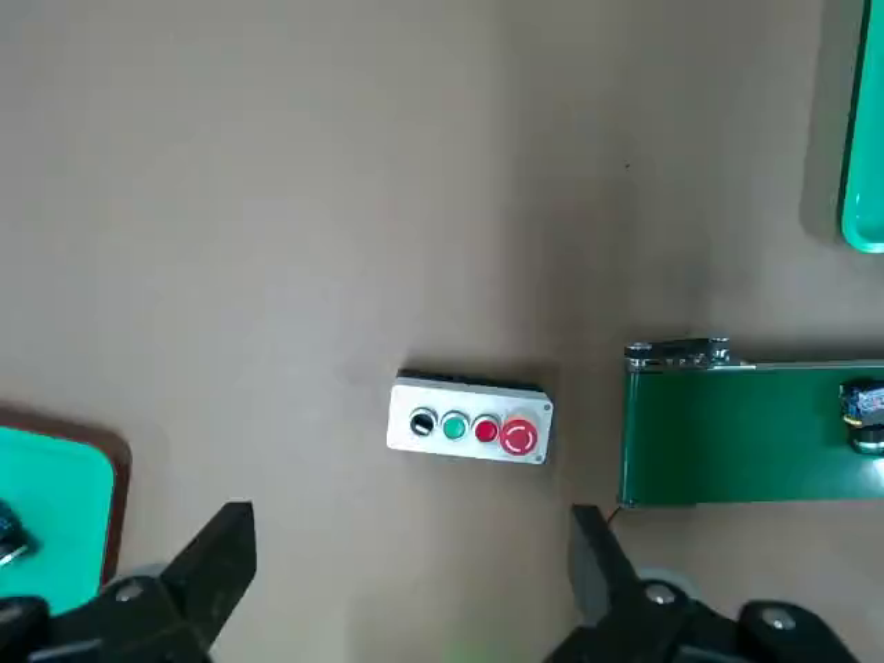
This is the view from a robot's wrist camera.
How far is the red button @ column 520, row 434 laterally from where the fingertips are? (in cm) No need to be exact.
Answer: right: 8 centimetres
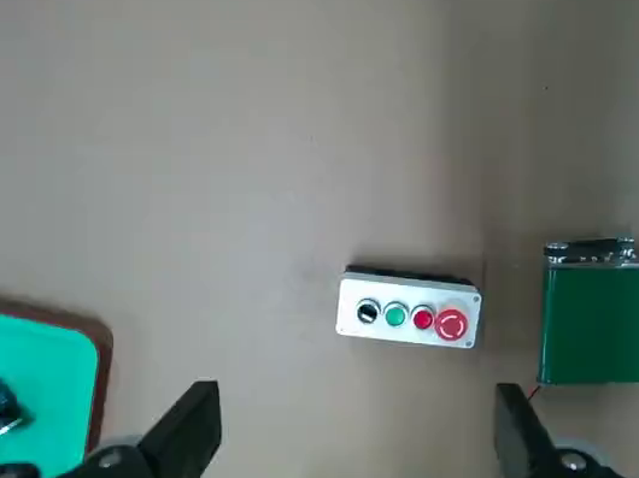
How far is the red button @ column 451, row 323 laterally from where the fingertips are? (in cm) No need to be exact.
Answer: right: 8 centimetres
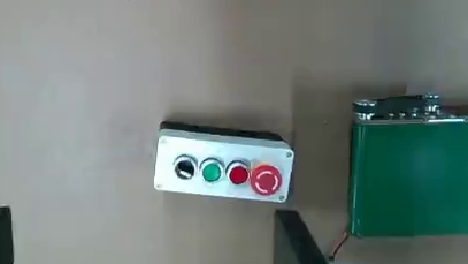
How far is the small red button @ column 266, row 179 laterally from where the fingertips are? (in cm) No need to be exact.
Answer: right: 12 centimetres
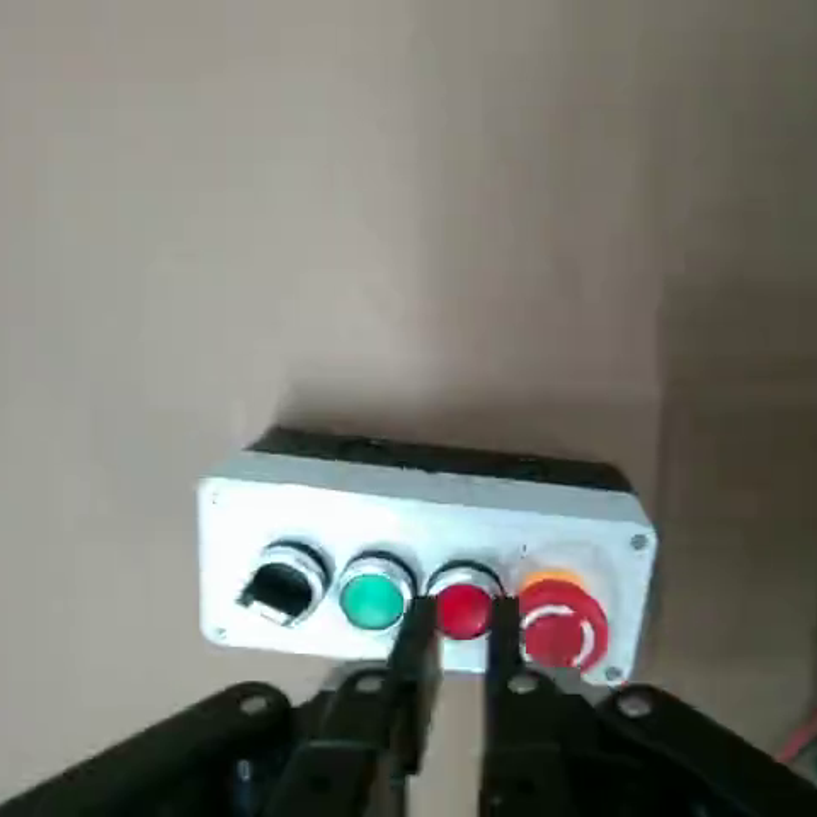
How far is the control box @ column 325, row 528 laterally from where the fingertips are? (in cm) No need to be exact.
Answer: left: 6 centimetres
